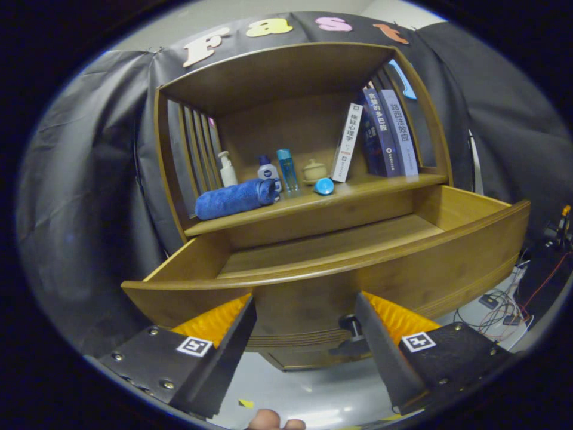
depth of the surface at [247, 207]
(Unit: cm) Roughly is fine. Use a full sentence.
Looking through the camera, the surface at [247, 207] is about 38 cm away.
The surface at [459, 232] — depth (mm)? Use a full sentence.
Along the camera's viewing axis, the surface at [459, 232] is 117 mm out.
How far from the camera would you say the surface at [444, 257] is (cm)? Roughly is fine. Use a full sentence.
The distance between the lens and the surface at [444, 257] is 12 cm.
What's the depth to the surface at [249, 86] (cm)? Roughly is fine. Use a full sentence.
The surface at [249, 86] appears at a camera distance of 43 cm.
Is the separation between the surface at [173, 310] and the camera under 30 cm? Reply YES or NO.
YES.
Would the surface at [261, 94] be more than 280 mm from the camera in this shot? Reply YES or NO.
YES.
